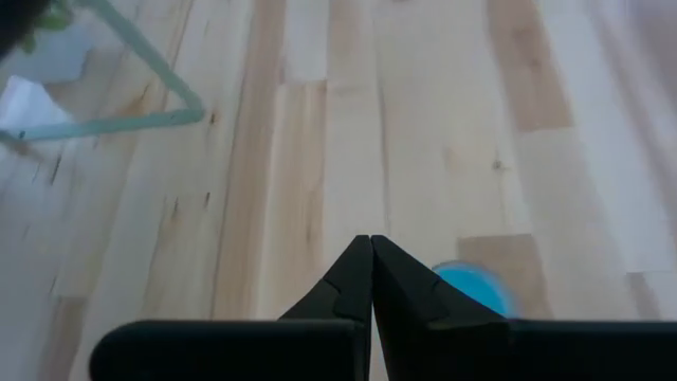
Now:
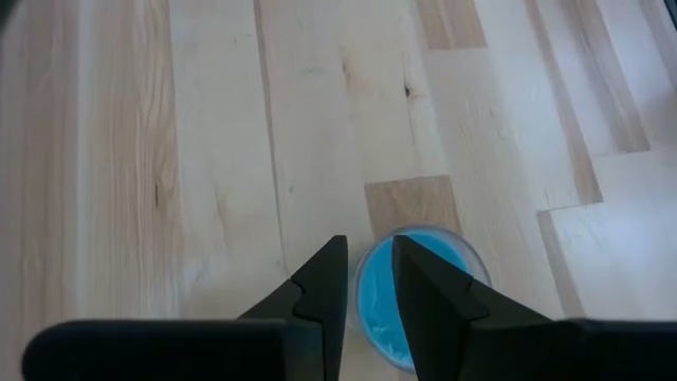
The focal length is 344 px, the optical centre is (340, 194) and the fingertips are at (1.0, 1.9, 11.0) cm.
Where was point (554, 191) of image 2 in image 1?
[650, 255]
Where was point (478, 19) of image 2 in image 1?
[568, 103]
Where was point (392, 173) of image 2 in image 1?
[481, 230]
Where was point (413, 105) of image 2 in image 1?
[502, 177]
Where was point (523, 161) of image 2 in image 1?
[612, 225]
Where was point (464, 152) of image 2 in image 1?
[549, 216]
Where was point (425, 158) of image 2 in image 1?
[511, 219]
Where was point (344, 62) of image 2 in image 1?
[444, 145]
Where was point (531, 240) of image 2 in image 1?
[620, 299]
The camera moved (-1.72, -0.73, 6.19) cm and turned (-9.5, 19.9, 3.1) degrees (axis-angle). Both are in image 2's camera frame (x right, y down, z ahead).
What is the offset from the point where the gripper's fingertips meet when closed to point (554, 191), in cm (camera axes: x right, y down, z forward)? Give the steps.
Same point in image 1: (650, 255)
Lens distortion: small
Without the rotation = (650, 255) rotated by (9.5, -19.9, -3.1) degrees = (479, 180)
Parallax in x = 479 - 554 = -75 px
Pixels from centre = 479 - 340 = 139 px
Depth = (focal length * move right - pixels from centre * move ahead) / parallax = (344 * (-1.72) - 139 * 6.19) / (-75) = (-591.68 - 860.41) / (-75) = -1452.09 / (-75) = 19.4 cm
Right of the camera = (x - centre x) * depth / focal length = (554 - 340) * 19.4 / 344 = 12.1 cm
Down from the camera = (y - centre y) * depth / focal length = (191 - 194) * 19.4 / 344 = -0.2 cm
Offset = (right, down, depth) - fingertips = (12.1, -0.2, 19.4) - (1.0, 1.9, 11.0) = (11.1, -2.1, 8.4) cm
Between the fingers? no
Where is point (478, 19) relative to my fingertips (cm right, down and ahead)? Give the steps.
Same point in image 1: (568, 103)
Lens distortion: small
Without the rotation = (568, 103) rotated by (9.5, -19.9, -3.1) degrees = (425, 48)
Parallax in x = 425 - 478 = -53 px
Pixels from centre = 425 - 340 = 85 px
Depth = (focal length * move right - pixels from centre * move ahead) / parallax = (344 * (-1.72) - 85 * 6.19) / (-53) = (-591.68 - 526.15) / (-53) = -1117.83 / (-53) = 21.1 cm
Right of the camera ≈ 8.6 cm
Down from the camera ≈ -10.8 cm
Offset = (right, down, depth) - fingertips = (8.6, -10.8, 21.1) - (1.0, 1.9, 11.0) = (7.6, -12.7, 10.1) cm
Between the fingers? no
